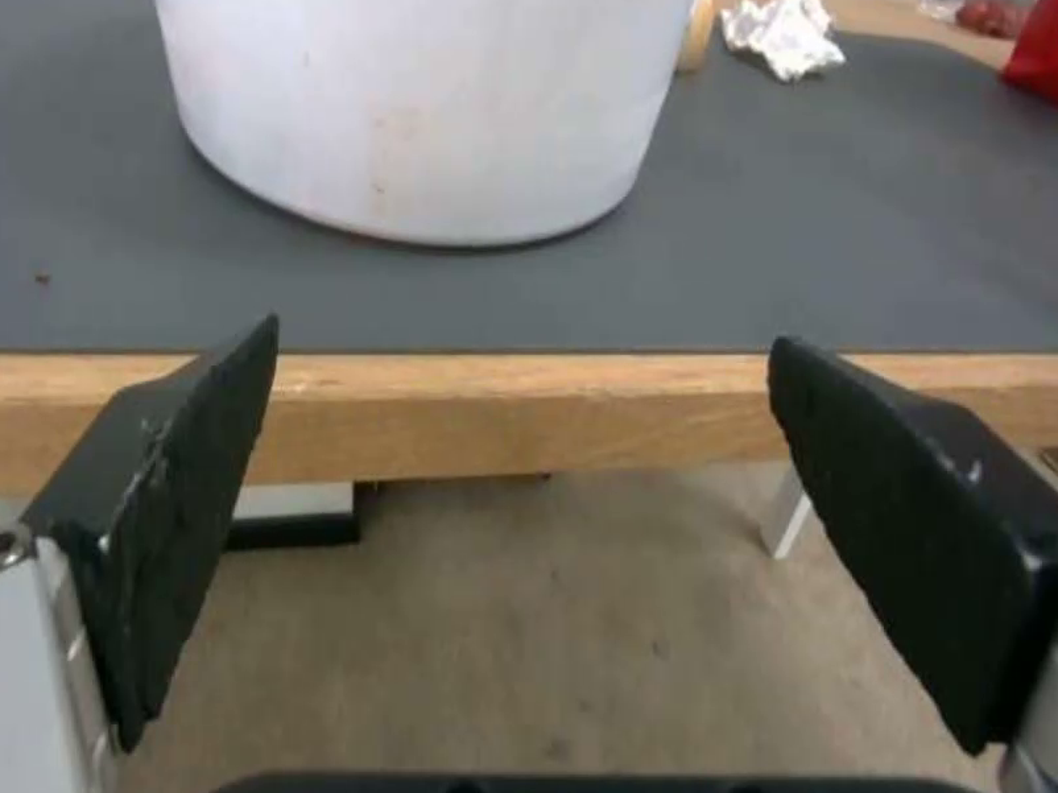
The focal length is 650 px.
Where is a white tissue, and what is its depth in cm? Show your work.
Location: (786, 29)
Endpoints: (732, 51), (830, 20)
Apparent span = sqrt((830 - 732)**2 + (51 - 20)**2) = 103 px
Physical span ~ 6.6 cm
Distance = focal length * physical span / apparent span = 650 * 6.6 / 103 = 41.7 cm
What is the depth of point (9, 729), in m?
0.061
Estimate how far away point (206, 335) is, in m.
0.163
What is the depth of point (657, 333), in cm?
19.2
